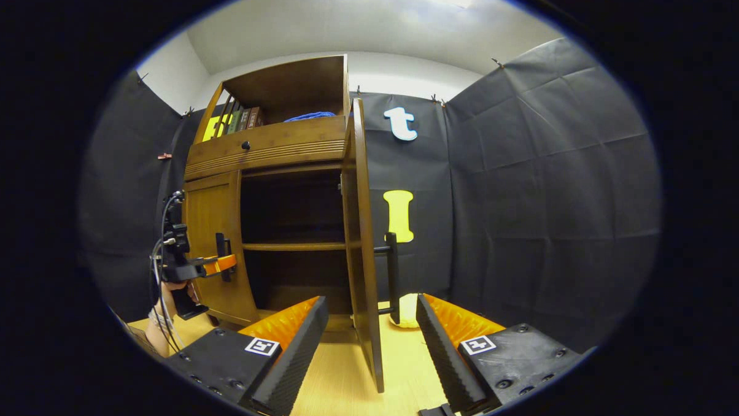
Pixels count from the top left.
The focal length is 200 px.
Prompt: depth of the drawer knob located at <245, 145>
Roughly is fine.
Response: 439 millimeters

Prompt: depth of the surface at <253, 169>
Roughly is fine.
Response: 455 millimeters

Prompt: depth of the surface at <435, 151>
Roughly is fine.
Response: 1094 millimeters

